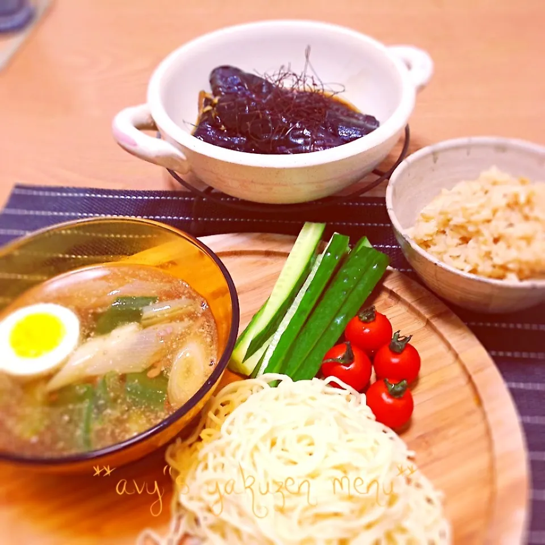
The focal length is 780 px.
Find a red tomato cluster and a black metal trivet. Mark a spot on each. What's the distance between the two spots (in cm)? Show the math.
Red tomato cluster: pixel (384, 362), depth ≈ 40.1 cm
Black metal trivet: pixel (293, 206), depth ≈ 49.1 cm
Difference across the image ≈ 9.8 cm
Depth difference = 49.1 − 40.1 = 9.0 cm
Total distance = √(difference across the image² + depth difference²) = √(9.8² + 9.0²) = 13.3 cm
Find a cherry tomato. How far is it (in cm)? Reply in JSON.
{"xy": [397, 360], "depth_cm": 39.6}
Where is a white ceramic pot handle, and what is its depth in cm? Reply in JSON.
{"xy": [145, 142], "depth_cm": 45.2}
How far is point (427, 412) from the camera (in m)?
0.392
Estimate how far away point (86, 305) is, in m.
0.418
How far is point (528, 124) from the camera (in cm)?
55.4
